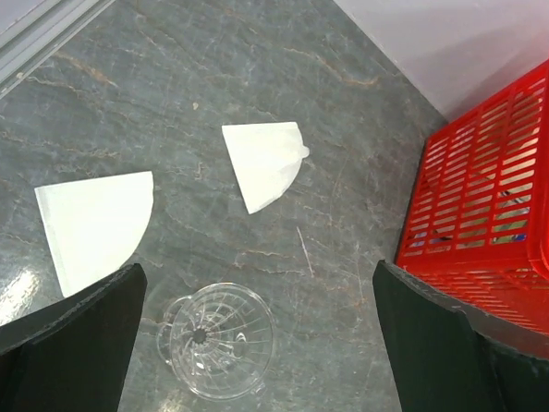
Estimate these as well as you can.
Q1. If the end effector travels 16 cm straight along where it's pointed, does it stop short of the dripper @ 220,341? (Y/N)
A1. N.

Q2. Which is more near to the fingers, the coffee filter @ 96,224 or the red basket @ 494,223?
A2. Of the coffee filter @ 96,224 and the red basket @ 494,223, the manipulator's fingertips sit nearer to the coffee filter.

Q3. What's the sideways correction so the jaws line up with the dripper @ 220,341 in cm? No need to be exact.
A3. In the left-right direction, the dripper @ 220,341 is displaced from the claw by 5 cm to the left.

